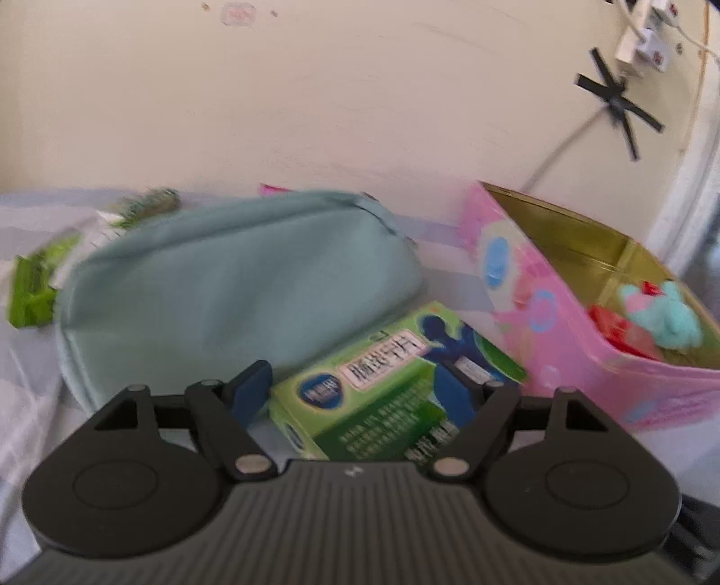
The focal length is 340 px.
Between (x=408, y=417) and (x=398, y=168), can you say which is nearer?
(x=408, y=417)

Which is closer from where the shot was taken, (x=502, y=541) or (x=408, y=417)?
(x=502, y=541)

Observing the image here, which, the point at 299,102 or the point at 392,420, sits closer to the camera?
the point at 392,420

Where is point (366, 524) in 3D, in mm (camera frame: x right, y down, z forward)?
(2, 38, 46)

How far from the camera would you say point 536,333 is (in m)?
0.195

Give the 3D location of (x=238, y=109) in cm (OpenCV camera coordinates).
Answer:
(-11.8, -18.9, 29.8)

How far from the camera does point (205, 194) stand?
1.147ft

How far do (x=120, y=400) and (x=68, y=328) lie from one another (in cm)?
6.6

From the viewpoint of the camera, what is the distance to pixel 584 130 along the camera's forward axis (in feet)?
1.094

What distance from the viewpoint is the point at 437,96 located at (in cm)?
31.1

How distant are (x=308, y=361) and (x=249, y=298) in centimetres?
4.3

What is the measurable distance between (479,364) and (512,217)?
281mm

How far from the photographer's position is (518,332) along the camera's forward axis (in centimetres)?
21.9

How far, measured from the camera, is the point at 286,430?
0.137 metres

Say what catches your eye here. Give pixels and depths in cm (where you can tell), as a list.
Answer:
- pink tin (585, 360): 14.5 cm
- teal pouch (234, 288): 16.0 cm
- striped sheet (27, 405)
- green box (396, 383): 15.0 cm
- teal plush toy (666, 315)

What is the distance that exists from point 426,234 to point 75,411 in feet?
1.166

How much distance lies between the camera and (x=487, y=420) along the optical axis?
0.077 meters

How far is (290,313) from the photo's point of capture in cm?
16.7
